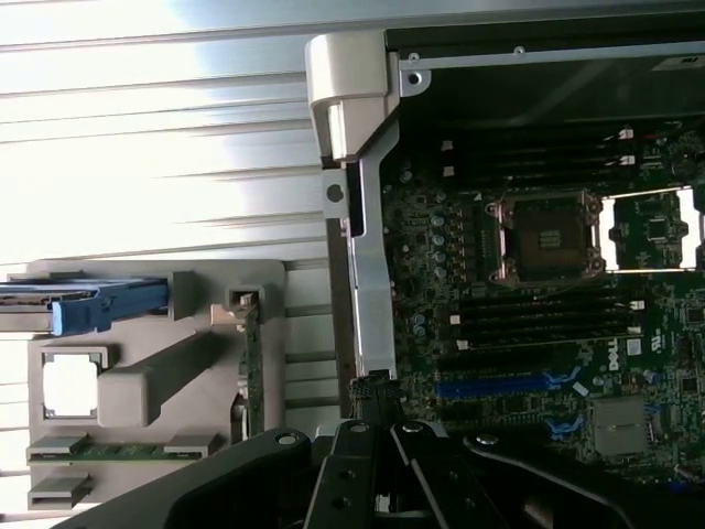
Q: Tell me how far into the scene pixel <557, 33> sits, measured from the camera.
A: 202 mm.
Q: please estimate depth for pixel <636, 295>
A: 349 mm.
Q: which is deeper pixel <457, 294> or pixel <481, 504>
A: Pixel <457, 294>.
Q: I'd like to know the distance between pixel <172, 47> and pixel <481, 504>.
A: 406 mm.
